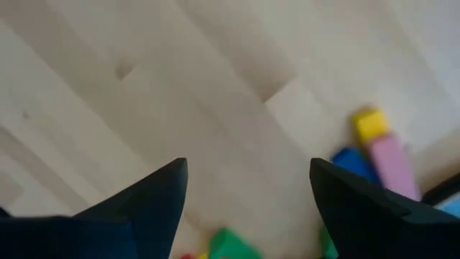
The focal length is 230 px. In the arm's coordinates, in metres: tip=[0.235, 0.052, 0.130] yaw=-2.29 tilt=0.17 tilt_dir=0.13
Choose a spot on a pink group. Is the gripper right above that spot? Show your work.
Pink group: at (392, 165)
Going straight down, the gripper lands at: (256, 113)
Error right in the image ≈ 0.126 m
Error up in the image ≈ -0.041 m
Image right, in the arm's axes = (cos(yaw), sin(yaw)) = (cos(-2.29), sin(-2.29)) = (-0.659, -0.752)
Image up, in the arm's axes = (-sin(yaw), cos(yaw)) = (0.752, -0.659)
Move = error right · image right + error up · image up = 0.126 · (-0.659, -0.752) + (-0.041) · (0.752, -0.659) = (-0.114, -0.068) m
Goal = tip + move = (0.235, 0.052) + (-0.114, -0.068) = (0.121, -0.016) m
Distance to move = √((-0.114)² + (-0.068)²) = 0.133 m
Lined up (within 0.02 m)? 0.133 ≥ 0.02, so no
